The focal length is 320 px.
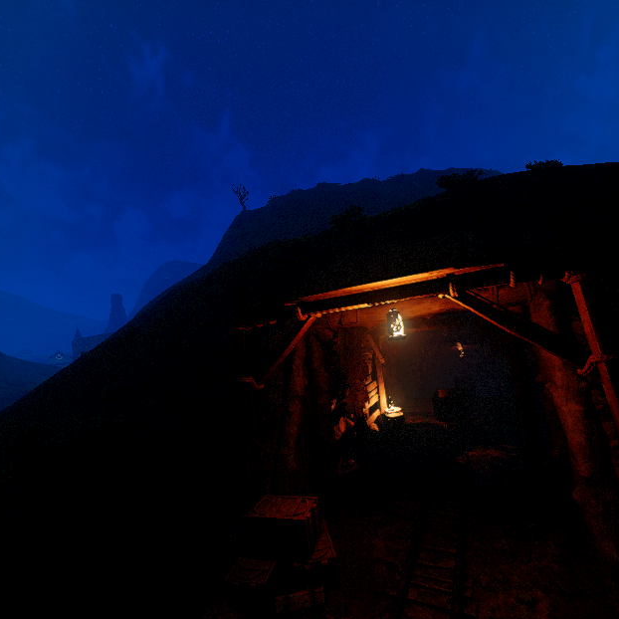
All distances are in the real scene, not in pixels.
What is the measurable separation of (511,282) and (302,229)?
3096cm

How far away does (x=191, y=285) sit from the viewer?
16285 millimetres

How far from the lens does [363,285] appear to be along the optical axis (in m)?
4.75

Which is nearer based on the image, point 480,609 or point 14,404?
point 480,609

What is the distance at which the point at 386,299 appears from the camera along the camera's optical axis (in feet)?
14.2

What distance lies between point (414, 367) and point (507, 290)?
14613 millimetres

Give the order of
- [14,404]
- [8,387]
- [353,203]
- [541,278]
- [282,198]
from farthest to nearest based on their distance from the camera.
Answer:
[8,387], [282,198], [353,203], [14,404], [541,278]

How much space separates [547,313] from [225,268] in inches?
469

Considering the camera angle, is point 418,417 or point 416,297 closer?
point 416,297

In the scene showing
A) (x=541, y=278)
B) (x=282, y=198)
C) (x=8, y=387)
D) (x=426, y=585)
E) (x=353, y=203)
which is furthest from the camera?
(x=8, y=387)

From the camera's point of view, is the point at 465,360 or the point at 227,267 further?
the point at 465,360

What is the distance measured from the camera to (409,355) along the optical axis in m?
18.8

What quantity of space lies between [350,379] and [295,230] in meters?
26.9

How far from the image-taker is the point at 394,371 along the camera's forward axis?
49.3 feet

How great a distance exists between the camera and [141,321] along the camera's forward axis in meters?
17.0

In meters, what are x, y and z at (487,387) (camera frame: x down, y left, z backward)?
(9.38, -21.40, -38.34)

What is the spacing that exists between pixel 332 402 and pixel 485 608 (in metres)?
5.40

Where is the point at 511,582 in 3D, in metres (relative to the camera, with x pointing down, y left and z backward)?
(3.87, -2.86, -4.51)

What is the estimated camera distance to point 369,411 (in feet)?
40.6

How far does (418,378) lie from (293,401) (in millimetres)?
15988

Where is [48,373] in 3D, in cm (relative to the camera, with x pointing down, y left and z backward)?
(1250, 5097, -6203)

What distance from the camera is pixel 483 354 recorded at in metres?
24.3

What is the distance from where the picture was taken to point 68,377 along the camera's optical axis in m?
11.9
